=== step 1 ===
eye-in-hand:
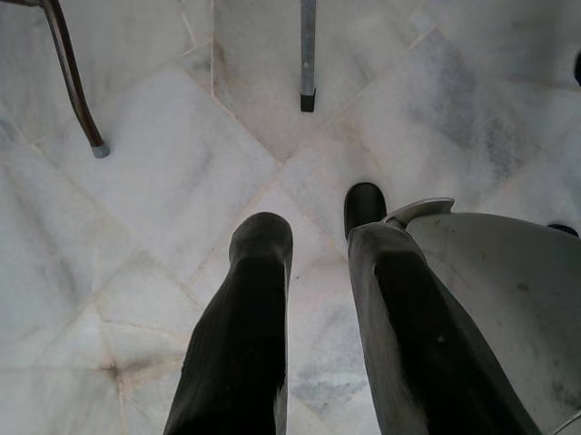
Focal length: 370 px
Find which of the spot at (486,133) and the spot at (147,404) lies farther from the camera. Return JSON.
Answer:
{"result": "spot at (147,404)"}
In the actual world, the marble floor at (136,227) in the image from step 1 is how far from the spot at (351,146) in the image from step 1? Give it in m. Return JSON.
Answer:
{"result_m": 0.404}
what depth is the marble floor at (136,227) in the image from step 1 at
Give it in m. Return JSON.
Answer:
{"result_m": 0.660}
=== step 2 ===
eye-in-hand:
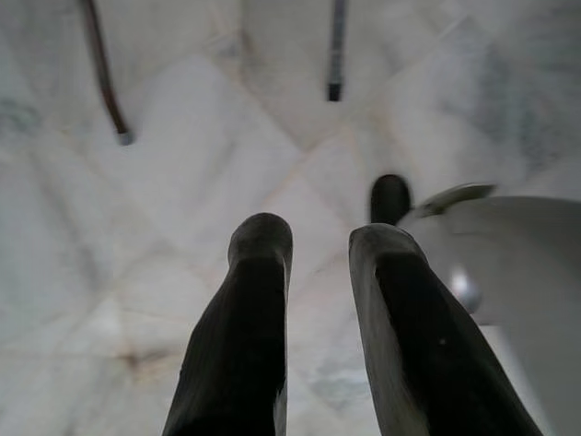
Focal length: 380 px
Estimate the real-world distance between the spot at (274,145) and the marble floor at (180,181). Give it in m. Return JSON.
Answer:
{"result_m": 0.179}
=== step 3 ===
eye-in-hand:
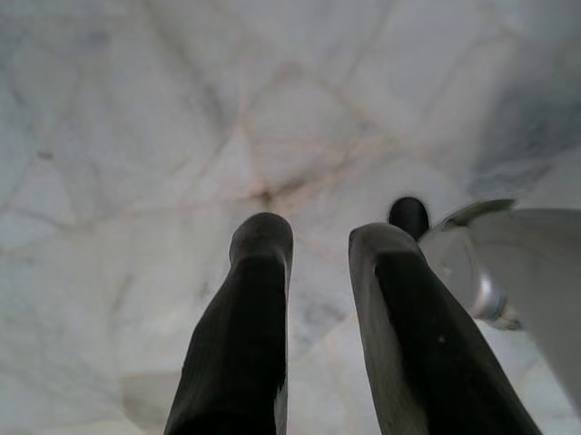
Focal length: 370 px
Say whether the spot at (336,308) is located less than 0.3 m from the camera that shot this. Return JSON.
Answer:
{"result": false}
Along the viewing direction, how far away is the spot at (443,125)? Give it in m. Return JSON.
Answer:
{"result_m": 0.615}
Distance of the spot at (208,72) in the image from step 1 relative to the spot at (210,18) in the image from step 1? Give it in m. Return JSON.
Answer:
{"result_m": 0.088}
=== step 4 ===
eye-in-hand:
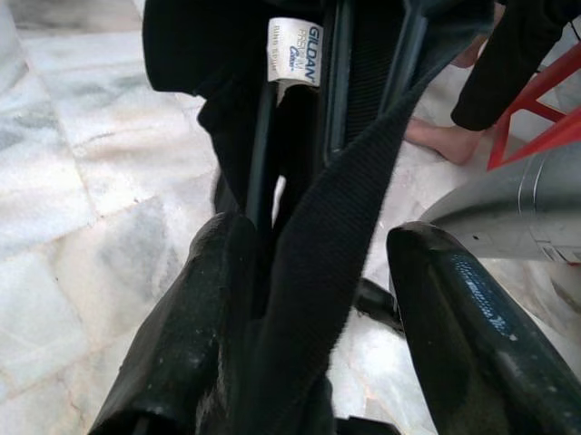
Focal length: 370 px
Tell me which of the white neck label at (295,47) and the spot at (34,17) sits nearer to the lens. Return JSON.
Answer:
{"result": "white neck label at (295,47)"}
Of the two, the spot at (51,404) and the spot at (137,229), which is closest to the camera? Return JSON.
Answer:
{"result": "spot at (51,404)"}
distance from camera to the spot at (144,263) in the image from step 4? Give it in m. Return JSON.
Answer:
{"result_m": 0.788}
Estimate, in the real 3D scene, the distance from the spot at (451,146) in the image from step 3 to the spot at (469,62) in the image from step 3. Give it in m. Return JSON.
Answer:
{"result_m": 0.141}
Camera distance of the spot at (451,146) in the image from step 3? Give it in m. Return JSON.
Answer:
{"result_m": 0.615}
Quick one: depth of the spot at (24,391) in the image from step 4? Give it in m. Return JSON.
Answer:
{"result_m": 0.666}
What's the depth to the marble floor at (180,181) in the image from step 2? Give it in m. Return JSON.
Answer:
{"result_m": 0.657}
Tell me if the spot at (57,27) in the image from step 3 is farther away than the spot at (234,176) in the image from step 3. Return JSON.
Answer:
{"result": true}
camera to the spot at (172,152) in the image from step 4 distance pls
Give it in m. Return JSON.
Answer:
{"result_m": 0.904}
